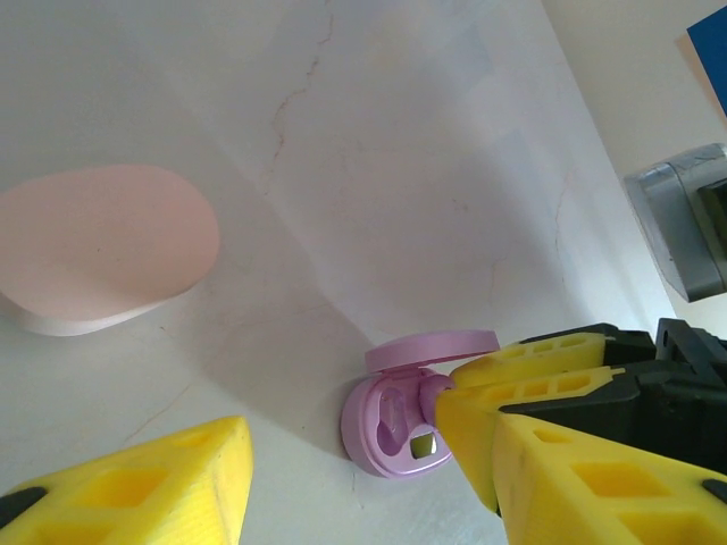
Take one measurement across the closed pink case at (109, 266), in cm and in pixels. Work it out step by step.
True size ≈ 4.2 cm
Endpoints: (96, 168), (117, 323)
Apparent size = √((117 − 96)² + (323 − 168)²) = 156 px
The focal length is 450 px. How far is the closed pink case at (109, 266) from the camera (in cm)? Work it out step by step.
Depth = focal length × true size ÷ apparent size = 450 × 4.2 ÷ 156 = 12.1 cm
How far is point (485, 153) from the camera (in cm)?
34.2
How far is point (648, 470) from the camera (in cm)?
6.7
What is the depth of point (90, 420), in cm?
12.1
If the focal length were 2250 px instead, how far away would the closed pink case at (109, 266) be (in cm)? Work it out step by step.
Depth = focal length × true size ÷ apparent size = 2250 × 4.2 ÷ 156 = 60.6 cm
